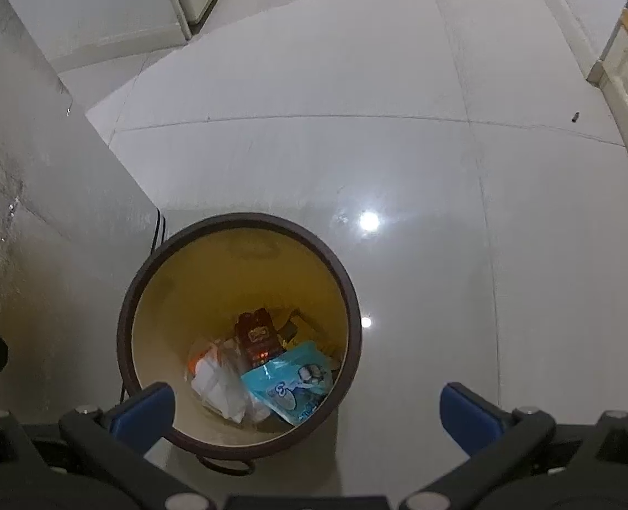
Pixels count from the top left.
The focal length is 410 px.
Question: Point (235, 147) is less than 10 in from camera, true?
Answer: no

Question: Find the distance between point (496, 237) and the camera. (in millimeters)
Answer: 664 mm

